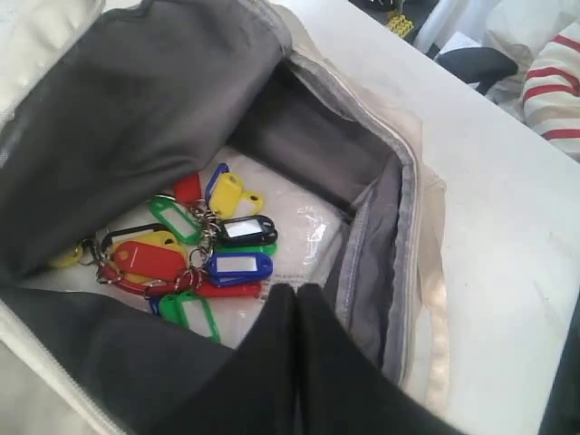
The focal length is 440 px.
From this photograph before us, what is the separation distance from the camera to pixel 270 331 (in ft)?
0.30

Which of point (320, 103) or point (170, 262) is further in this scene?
point (320, 103)

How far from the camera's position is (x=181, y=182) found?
34.3 centimetres

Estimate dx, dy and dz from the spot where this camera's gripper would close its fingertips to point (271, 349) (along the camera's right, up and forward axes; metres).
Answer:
(-0.005, 0.003, -0.036)

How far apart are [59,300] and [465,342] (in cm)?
37.1

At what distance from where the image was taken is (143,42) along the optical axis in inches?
13.97

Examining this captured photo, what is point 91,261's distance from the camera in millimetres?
288

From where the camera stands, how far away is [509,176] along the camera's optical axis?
63.1 cm

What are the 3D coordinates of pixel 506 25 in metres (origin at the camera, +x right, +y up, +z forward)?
(0.550, 0.434, 1.140)

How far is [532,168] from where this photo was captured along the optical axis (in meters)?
0.66

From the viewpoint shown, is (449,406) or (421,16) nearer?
(449,406)

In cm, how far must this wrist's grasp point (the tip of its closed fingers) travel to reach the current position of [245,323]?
18.9

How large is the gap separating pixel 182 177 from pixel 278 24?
15.6 centimetres

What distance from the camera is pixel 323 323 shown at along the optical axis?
0.09m

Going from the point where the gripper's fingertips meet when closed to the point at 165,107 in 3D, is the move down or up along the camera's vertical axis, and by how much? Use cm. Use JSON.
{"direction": "up", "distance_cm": 10.2}

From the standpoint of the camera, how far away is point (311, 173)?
40.2cm

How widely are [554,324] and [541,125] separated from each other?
65.6cm

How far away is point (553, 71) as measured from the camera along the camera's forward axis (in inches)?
39.89

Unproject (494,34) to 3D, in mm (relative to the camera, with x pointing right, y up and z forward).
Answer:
(527, 416, 1154)

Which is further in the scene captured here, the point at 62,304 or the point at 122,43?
the point at 122,43

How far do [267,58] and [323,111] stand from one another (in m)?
0.07

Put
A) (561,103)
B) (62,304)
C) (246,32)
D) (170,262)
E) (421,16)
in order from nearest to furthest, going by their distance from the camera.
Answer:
(62,304) < (170,262) < (246,32) < (561,103) < (421,16)

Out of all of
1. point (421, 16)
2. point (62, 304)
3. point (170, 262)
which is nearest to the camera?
point (62, 304)

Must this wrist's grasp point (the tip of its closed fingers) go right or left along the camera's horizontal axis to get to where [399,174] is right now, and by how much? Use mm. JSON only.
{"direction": "right", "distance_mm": 83}

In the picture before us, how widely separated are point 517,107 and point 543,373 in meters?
0.80

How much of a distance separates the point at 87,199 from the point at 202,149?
0.09 metres

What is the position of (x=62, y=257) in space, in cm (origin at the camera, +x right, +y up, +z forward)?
(-14.1, -3.8, 28.2)
